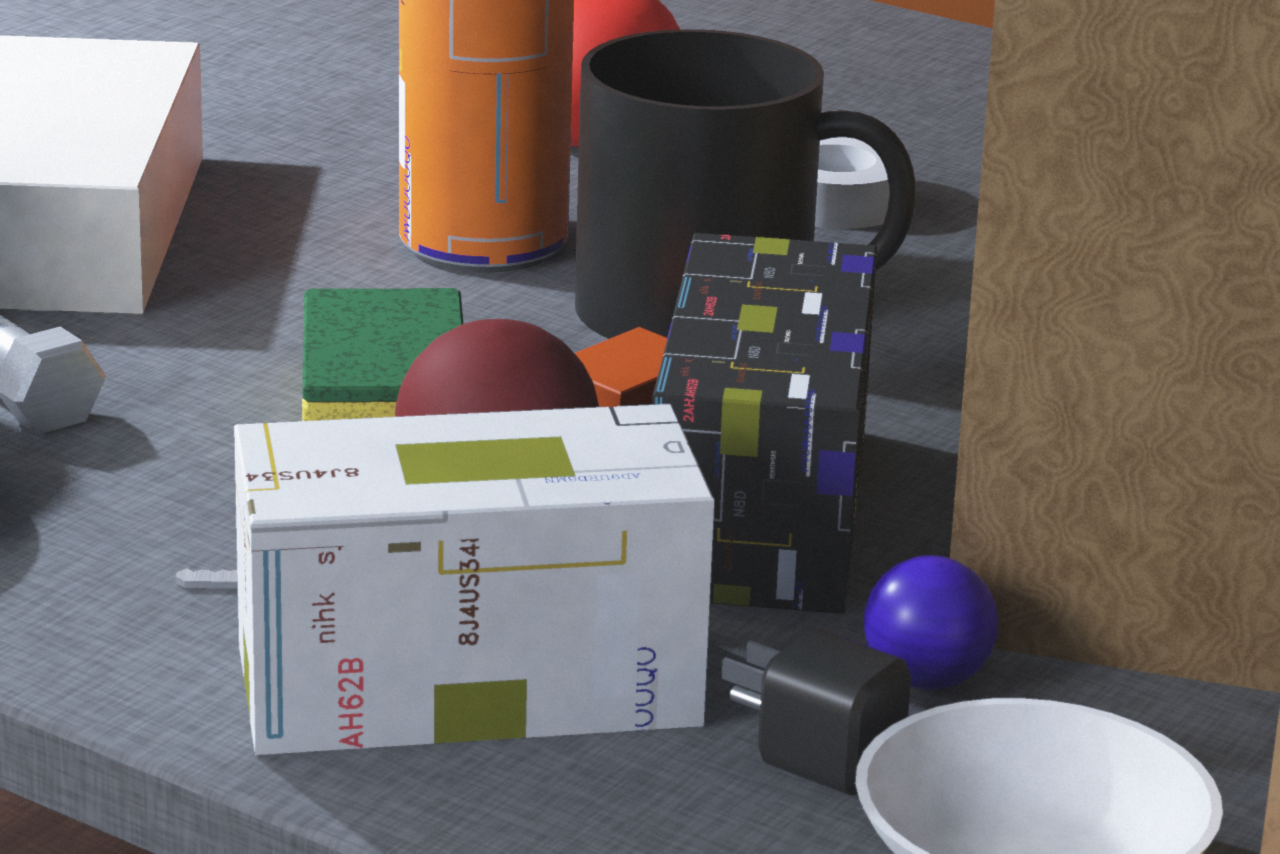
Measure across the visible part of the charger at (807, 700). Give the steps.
True span ≈ 5.2 cm
Opposite edges: (722, 668), (884, 730)
Apparent span = √((884 - 722)² + (730 - 668)²) = 173 px
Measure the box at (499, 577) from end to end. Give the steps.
True span ≈ 13.5 cm
Opposite edges: (238, 590), (710, 568)
Apparent span = √((710 - 238)² + (590 - 568)²) = 473 px
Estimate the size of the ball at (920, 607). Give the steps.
True span ≈ 3.9 cm
Opposite edges: (885, 574), (981, 666)
Apparent span = √((981 - 885)² + (666 - 574)²) = 133 px
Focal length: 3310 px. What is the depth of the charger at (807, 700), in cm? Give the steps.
Distance from the camera = focal length × true span / apparent span = 3310 × 5.2 / 173 = 99.5 cm
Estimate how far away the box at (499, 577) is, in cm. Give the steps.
Distance from the camera = focal length × true span / apparent span = 3310 × 13.5 / 473 = 94.5 cm
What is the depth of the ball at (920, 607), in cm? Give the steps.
Distance from the camera = focal length × true span / apparent span = 3310 × 3.9 / 133 = 97.1 cm
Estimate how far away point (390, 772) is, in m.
0.937
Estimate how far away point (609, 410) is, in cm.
98.3
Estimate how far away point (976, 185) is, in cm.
137.3
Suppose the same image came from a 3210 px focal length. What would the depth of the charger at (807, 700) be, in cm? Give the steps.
Distance from the camera = focal length × true span / apparent span = 3210 × 5.2 / 173 = 96.5 cm
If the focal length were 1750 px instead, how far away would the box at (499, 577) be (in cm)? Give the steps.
Distance from the camera = focal length × true span / apparent span = 1750 × 13.5 / 473 = 49.9 cm
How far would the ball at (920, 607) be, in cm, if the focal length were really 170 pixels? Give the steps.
Distance from the camera = focal length × true span / apparent span = 170 × 3.9 / 133 = 5.0 cm
